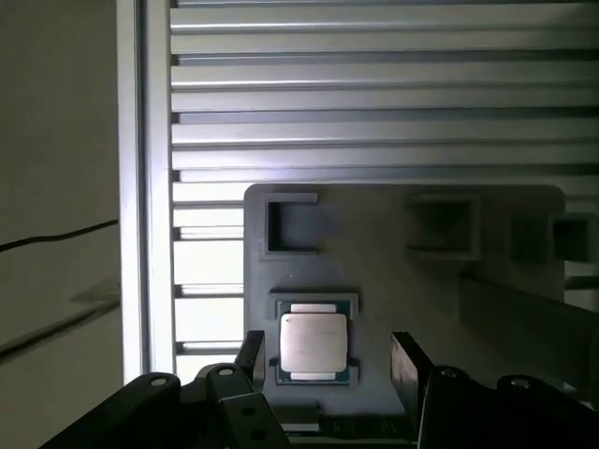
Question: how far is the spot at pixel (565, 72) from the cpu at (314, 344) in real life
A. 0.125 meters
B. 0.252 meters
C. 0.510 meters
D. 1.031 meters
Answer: B. 0.252 meters

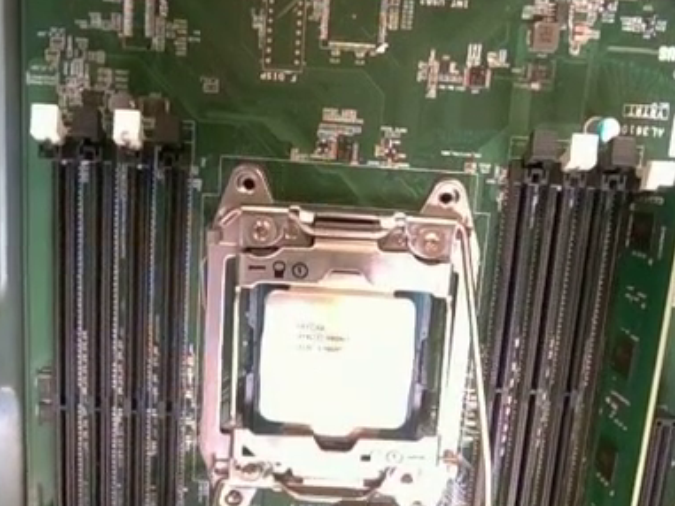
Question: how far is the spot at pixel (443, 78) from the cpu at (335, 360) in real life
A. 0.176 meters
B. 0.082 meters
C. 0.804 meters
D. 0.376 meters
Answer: B. 0.082 meters

